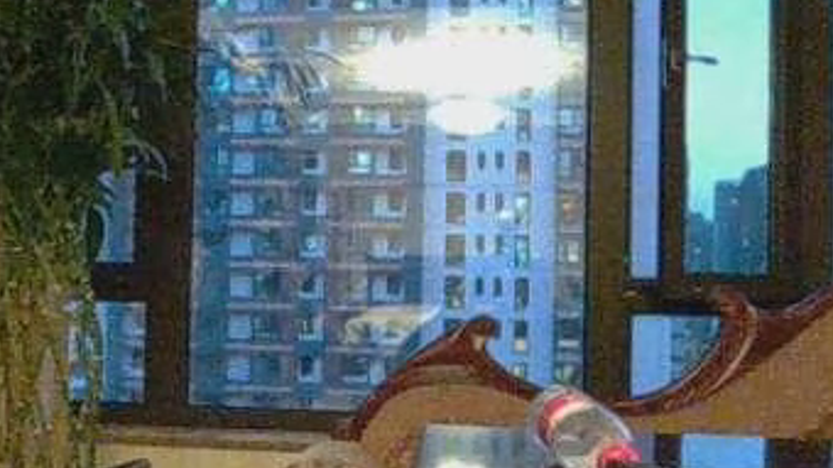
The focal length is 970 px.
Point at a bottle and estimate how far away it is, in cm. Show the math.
Position in the image: (569, 425)
Edge pixels: (557, 458), (607, 408)
Span in pixels = sqrt((607 - 557)**2 + (458 - 408)**2) = 71 px
Actual span ~ 6.4 cm
Distance from the camera = focal length * actual span / span in pixels = 970 * 6.4 / 71 = 87.4 cm
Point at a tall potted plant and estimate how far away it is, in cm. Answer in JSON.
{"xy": [37, 60], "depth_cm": 204.7}
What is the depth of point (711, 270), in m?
2.83
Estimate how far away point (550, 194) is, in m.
2.95
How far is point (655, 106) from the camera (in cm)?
290.8
